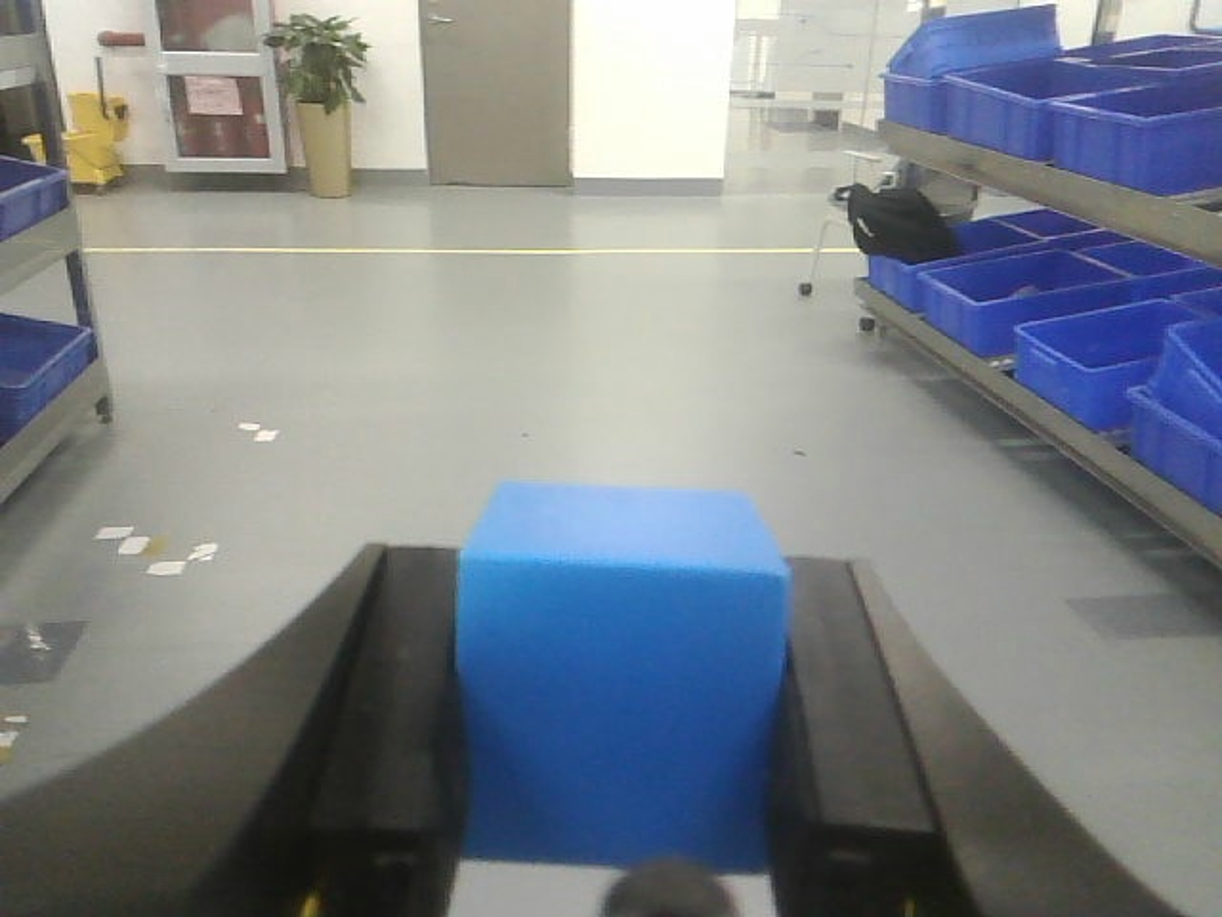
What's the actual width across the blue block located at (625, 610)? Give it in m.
approximately 0.03 m
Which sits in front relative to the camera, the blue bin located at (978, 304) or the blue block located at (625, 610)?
the blue block
